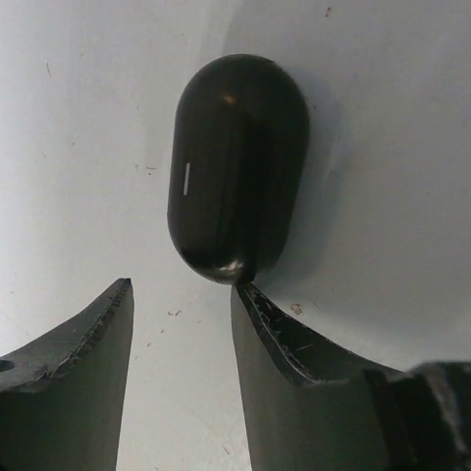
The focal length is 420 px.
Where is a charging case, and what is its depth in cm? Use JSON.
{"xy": [238, 167], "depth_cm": 10.9}
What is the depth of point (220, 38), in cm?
12.7
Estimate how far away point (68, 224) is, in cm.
21.2
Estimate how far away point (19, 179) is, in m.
0.231
